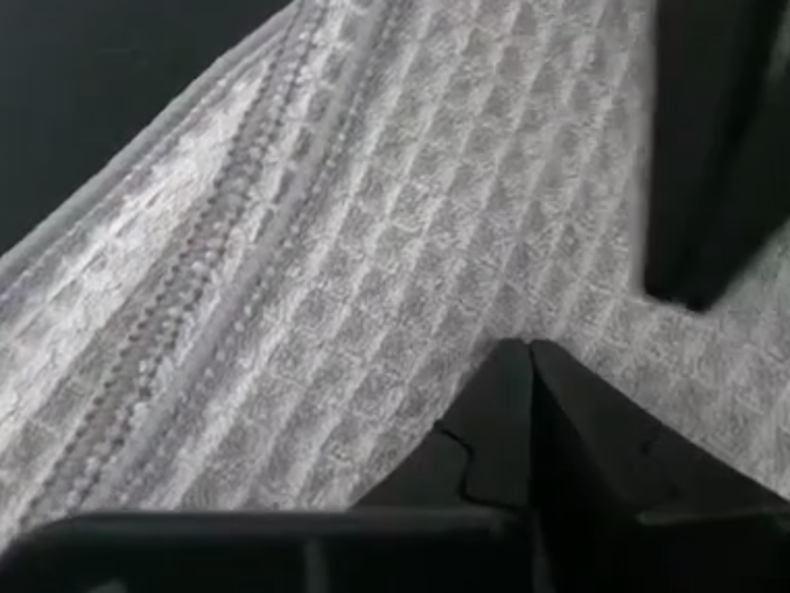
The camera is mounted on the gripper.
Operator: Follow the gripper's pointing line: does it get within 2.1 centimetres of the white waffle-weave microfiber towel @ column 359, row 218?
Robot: nope
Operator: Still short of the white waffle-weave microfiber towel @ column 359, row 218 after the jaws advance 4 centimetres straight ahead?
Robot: nope
